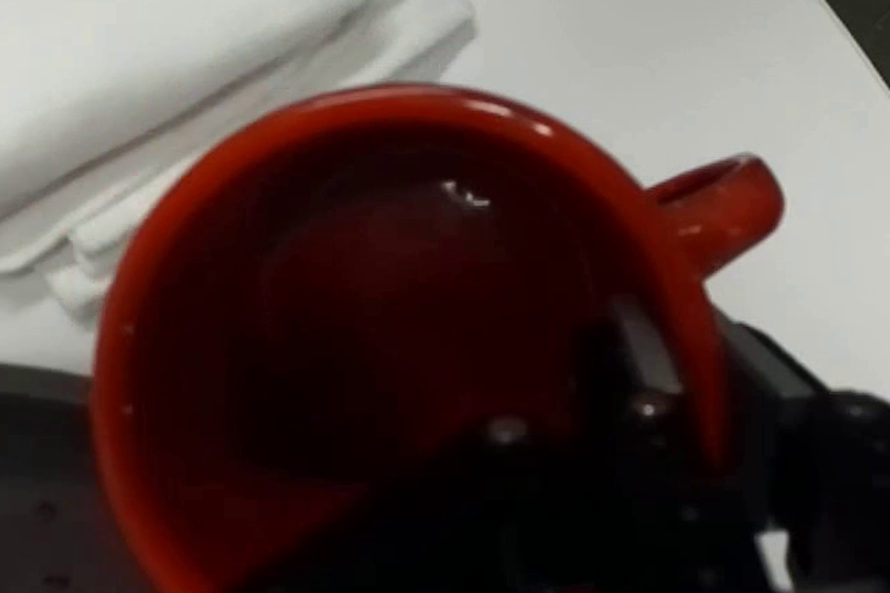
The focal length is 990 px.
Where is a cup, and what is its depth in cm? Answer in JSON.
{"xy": [372, 269], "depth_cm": 20.1}
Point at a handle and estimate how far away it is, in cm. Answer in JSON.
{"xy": [720, 201], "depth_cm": 17.3}
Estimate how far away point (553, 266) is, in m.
0.198
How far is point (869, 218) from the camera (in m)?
0.287
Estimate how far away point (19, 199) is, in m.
0.255
